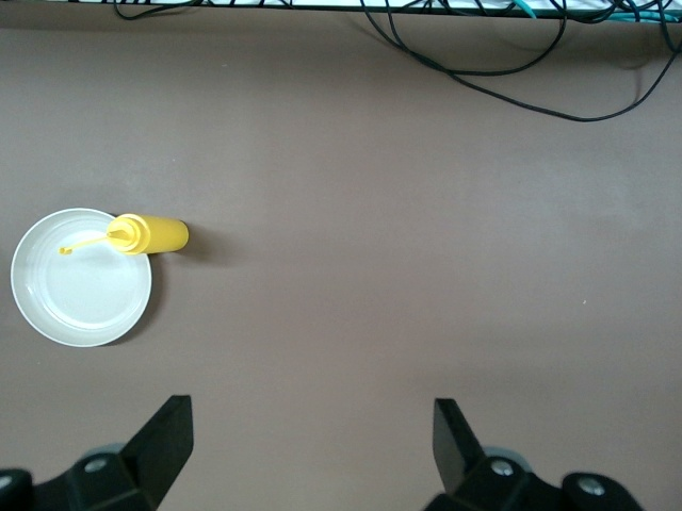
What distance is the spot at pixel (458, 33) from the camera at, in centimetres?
60.1 centimetres

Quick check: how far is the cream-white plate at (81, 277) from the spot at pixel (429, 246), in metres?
0.515 metres

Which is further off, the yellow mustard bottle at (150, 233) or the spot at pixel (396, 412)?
The spot at pixel (396, 412)

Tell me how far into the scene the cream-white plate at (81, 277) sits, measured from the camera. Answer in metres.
0.601 metres

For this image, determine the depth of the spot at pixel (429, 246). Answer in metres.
0.613 metres

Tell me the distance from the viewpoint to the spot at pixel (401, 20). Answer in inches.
23.6 inches

